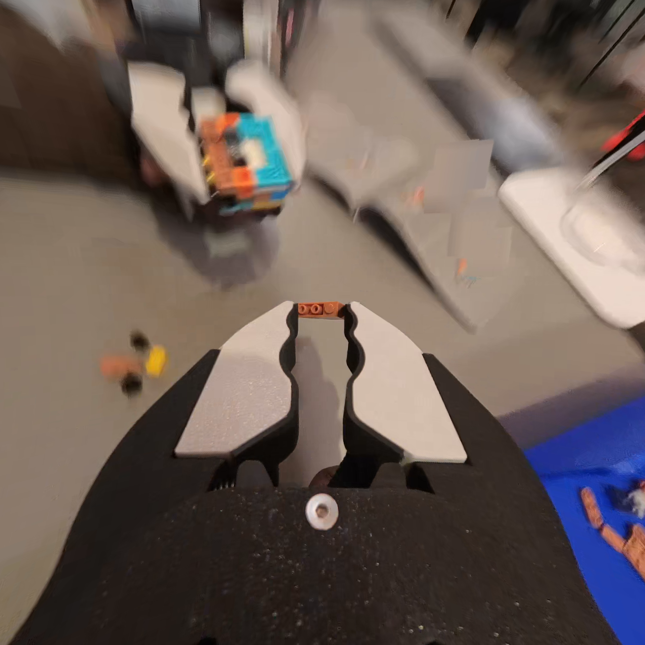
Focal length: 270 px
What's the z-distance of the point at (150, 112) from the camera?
13.3 centimeters

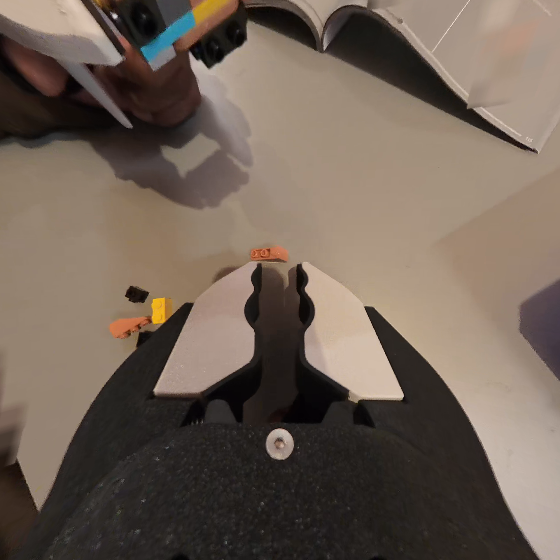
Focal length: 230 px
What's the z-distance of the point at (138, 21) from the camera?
5.2 centimeters

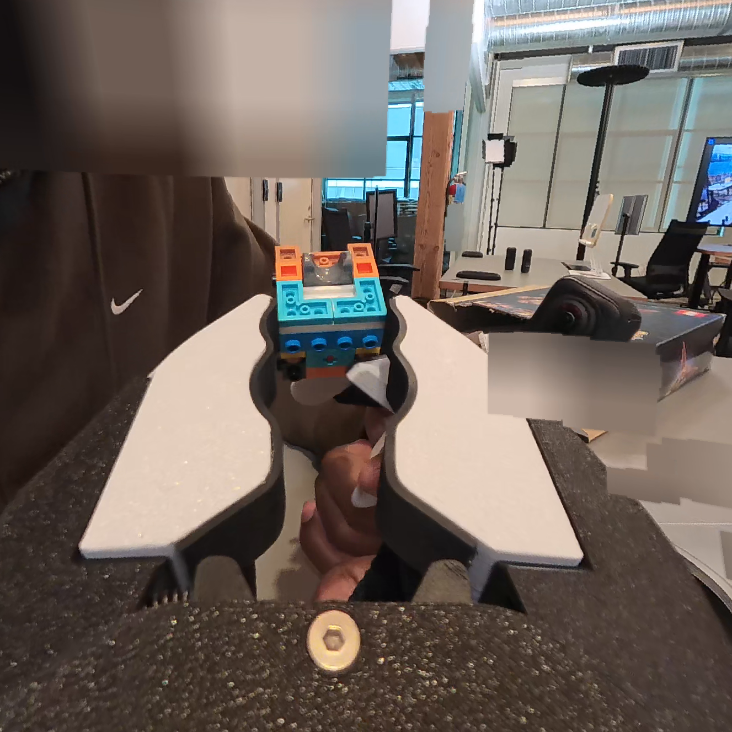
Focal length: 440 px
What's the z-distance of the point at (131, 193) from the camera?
27.7 centimeters

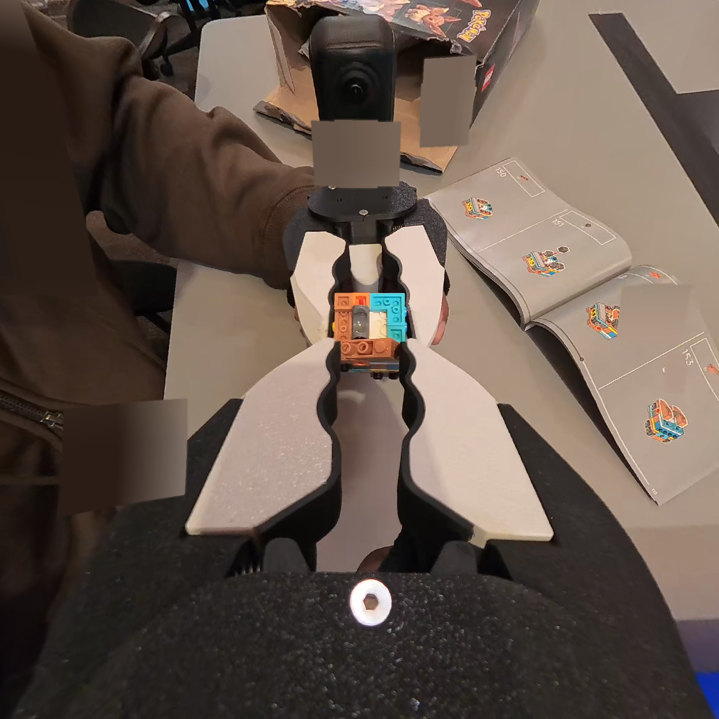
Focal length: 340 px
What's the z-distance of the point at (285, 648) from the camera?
4.5 centimeters

